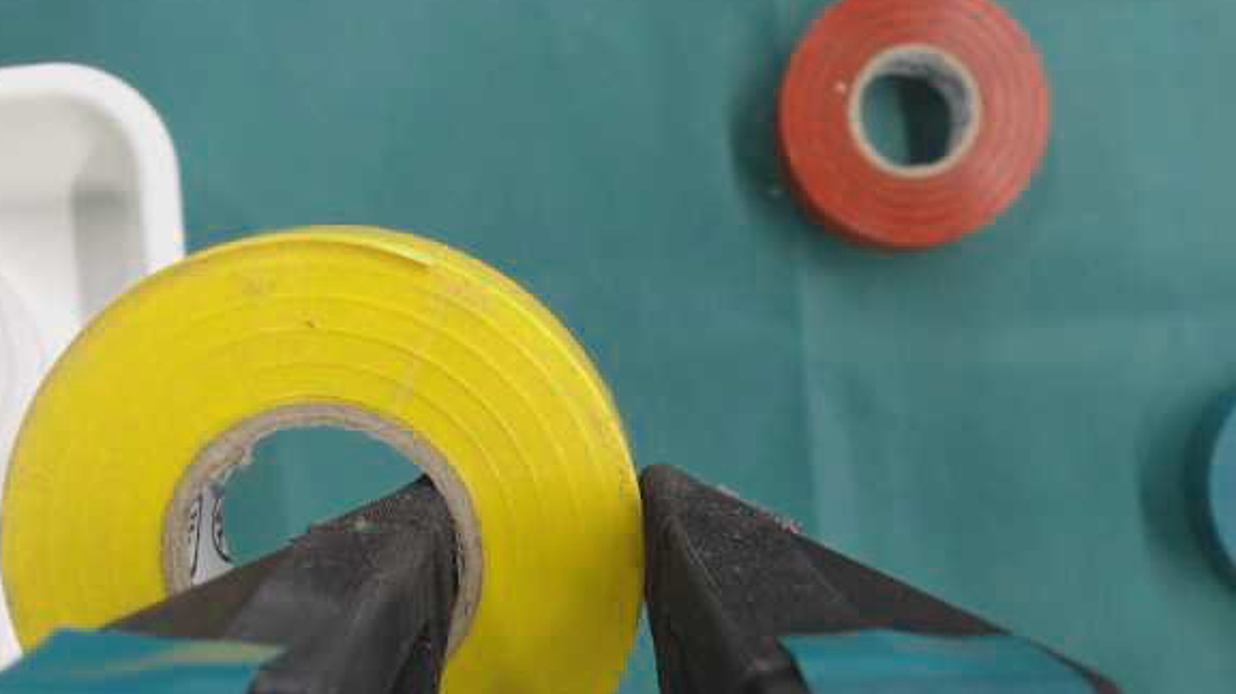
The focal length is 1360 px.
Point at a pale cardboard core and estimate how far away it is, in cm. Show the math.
Location: (924, 63)
Endpoints: (914, 46), (914, 176)
Apparent size = 176 − 46 = 130 px
Real size ≈ 3.7 cm
Distance from the camera = focal length × real size ÷ apparent size = 1360 × 3.7 ÷ 130 = 38.7 cm
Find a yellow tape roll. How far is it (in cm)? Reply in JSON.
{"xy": [315, 326], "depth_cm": 14.3}
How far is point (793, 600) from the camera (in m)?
0.111
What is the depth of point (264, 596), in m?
0.111
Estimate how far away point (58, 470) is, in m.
0.147
